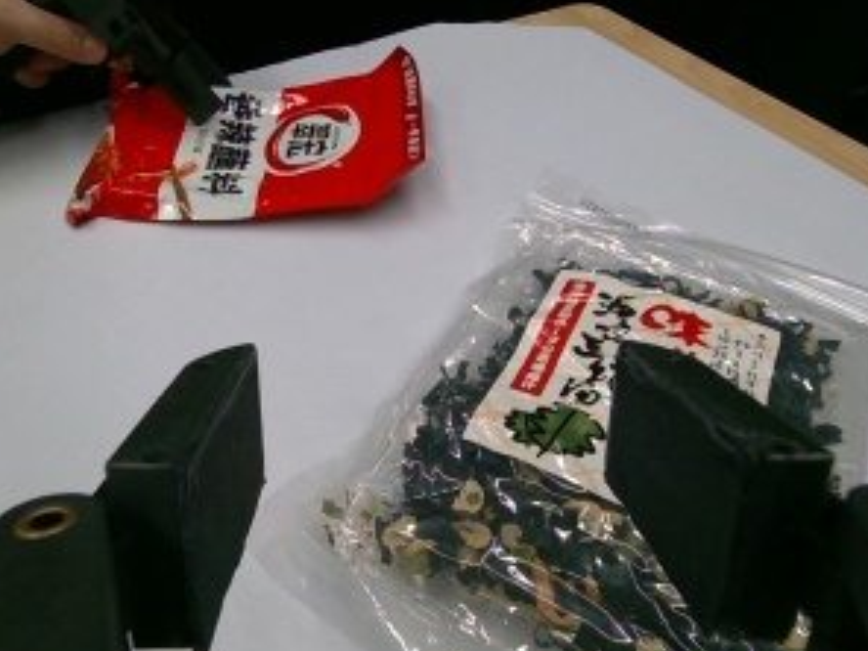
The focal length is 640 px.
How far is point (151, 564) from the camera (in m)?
0.069
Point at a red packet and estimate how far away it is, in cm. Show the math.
Location: (303, 148)
Edges: (85, 168), (421, 120)
Span in the image = sqrt((421 - 85)^2 + (168 - 120)^2) = 339 px
Actual span: about 20.9 cm
Distance = focal length * actual span / span in the image = 640 * 20.9 / 339 = 39.5 cm
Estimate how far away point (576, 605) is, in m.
0.203
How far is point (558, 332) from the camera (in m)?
0.280
